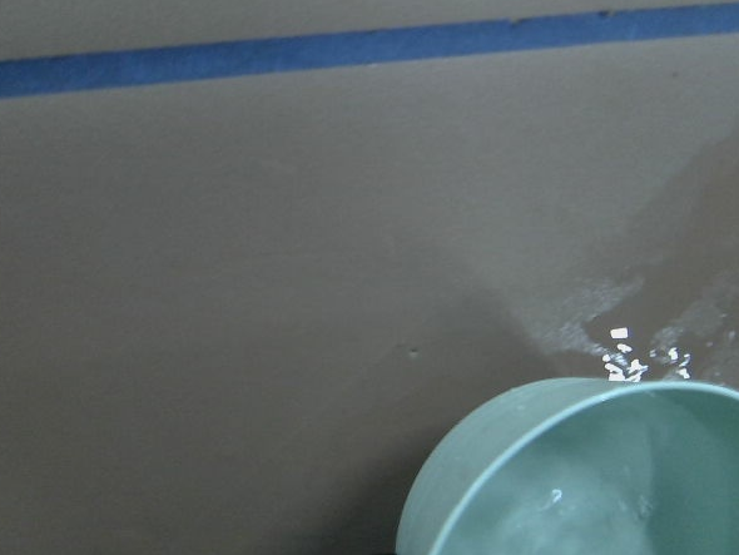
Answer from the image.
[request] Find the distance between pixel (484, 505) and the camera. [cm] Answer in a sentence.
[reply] Looking through the camera, pixel (484, 505) is about 17.6 centimeters away.
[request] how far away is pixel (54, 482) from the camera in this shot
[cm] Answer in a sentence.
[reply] Along the camera's viewing axis, pixel (54, 482) is 17.2 centimeters out.
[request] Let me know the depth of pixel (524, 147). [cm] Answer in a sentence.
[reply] The scene depth at pixel (524, 147) is 18.8 centimeters.
